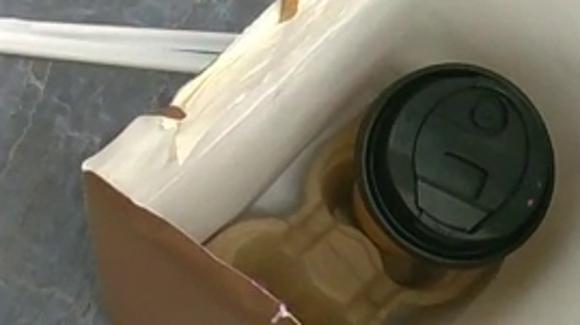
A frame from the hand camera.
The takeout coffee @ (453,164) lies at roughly 0.357 meters from the camera.
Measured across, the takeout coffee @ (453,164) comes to 0.084 meters.
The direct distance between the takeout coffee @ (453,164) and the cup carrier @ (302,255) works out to 0.098 meters.
